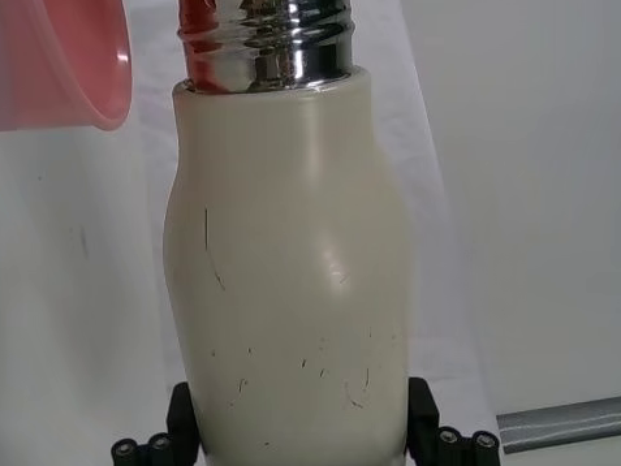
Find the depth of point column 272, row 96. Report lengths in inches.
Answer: 4.5 in, roughly.
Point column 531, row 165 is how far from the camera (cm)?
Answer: Estimated at 68.6 cm.
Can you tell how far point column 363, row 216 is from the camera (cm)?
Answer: Point column 363, row 216 sits about 13.0 cm away.
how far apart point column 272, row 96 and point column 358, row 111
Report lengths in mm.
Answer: Approximately 23 mm.
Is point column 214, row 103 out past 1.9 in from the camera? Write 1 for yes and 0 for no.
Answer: 1
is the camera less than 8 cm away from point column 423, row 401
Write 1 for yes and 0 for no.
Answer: 0
